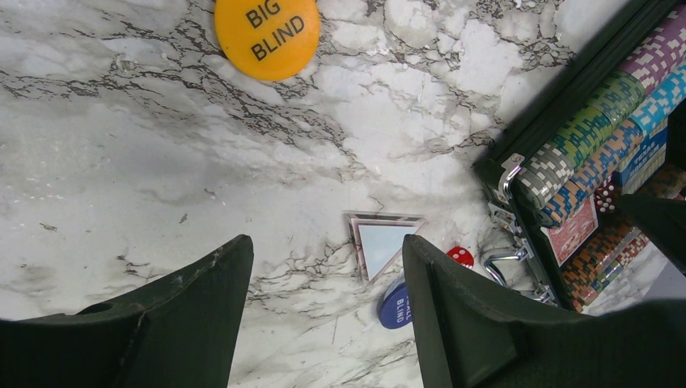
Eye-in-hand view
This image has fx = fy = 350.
Comparing how far the surface at (x=370, y=262) and the surface at (x=60, y=48) are from the camera, the nearer is the surface at (x=60, y=48).
The surface at (x=335, y=187) appears at a camera distance of 22.0 centimeters.
The surface at (x=138, y=188) lies at roughly 16.7 centimeters from the camera.
Of the pair the surface at (x=213, y=357) and the surface at (x=520, y=246), the one farther out is the surface at (x=520, y=246).
The range from the camera to the surface at (x=606, y=65) is 25.0 centimeters.
